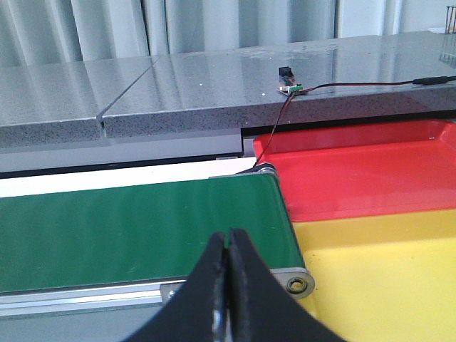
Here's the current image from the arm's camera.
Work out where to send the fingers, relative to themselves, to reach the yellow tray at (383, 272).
Right: 147 millimeters, down: 147 millimeters, forward: 184 millimeters
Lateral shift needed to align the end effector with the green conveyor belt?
Left: 86 millimeters
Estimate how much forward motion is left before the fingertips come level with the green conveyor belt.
179 millimeters
